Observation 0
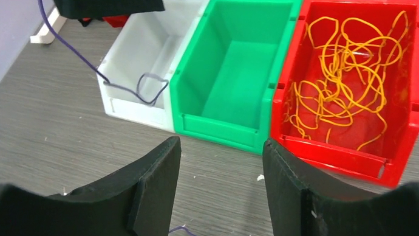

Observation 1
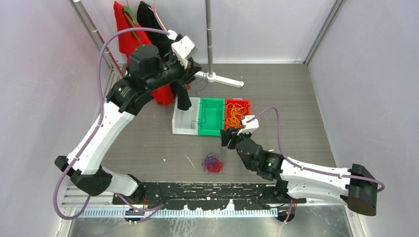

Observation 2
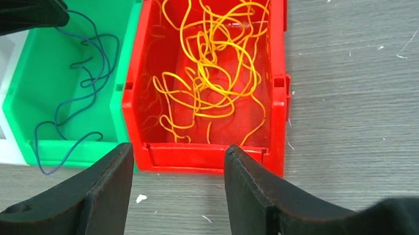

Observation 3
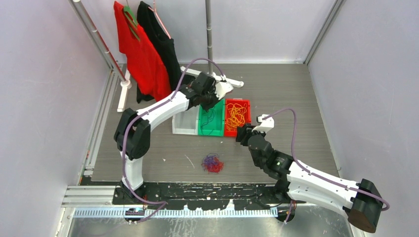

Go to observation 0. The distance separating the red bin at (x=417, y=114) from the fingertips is 6.6 in.
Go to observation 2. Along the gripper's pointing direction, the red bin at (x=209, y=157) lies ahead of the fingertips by 2.0 in.
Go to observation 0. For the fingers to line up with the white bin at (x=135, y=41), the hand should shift 5.1 in to the left.
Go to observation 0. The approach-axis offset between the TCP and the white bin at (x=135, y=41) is 9.7 in.
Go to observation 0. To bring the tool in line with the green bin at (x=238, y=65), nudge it right.
